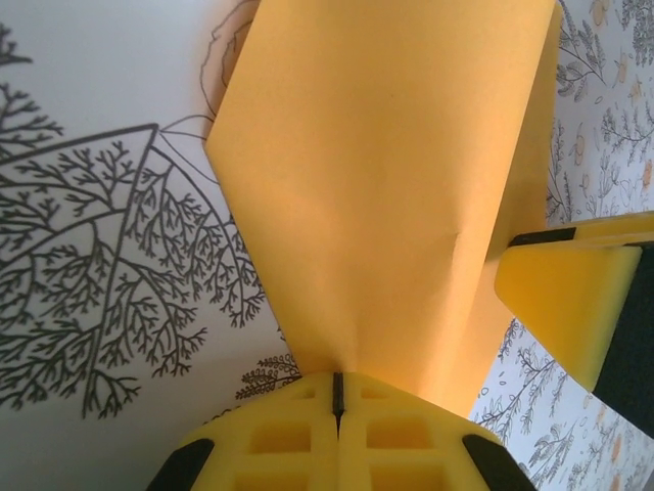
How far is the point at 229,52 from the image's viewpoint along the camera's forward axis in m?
0.072

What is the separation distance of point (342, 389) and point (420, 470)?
0.026 metres

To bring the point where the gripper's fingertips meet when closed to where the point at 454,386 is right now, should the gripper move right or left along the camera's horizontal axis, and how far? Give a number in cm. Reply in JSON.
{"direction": "right", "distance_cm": 4.0}

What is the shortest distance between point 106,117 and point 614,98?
0.244 meters

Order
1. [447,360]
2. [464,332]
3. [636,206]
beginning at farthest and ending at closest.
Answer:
1. [636,206]
2. [464,332]
3. [447,360]

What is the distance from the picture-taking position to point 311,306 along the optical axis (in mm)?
87

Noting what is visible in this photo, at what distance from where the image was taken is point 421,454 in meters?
0.058

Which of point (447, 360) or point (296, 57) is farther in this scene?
point (447, 360)

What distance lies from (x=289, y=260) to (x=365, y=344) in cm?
2.9

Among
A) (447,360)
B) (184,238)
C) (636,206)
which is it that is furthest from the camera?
(636,206)

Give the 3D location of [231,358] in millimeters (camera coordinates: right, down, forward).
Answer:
(-20, 22, 79)

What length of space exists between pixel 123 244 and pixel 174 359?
0.89 inches

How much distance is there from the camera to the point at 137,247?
0.215ft

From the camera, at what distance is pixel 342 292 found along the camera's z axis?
8.9cm

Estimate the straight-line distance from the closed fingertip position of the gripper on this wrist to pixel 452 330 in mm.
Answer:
34

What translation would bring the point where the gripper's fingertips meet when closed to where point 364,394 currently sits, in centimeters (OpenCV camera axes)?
(0.5, -0.4, -1.3)

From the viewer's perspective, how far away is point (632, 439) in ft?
1.079

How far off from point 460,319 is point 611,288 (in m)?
0.035

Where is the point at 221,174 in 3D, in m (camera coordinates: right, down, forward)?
(-0.020, -0.013, 0.073)

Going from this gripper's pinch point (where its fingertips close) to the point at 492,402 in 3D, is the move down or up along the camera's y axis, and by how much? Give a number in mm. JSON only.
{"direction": "down", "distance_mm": 27}

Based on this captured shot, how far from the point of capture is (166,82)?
0.214 feet

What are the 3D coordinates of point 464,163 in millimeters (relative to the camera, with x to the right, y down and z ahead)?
(31, -19, 91)

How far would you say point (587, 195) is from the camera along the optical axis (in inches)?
7.80

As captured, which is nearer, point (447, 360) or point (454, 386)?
point (447, 360)

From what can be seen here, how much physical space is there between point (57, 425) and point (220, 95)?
0.060m

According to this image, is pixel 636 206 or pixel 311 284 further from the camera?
pixel 636 206

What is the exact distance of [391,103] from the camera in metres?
0.083
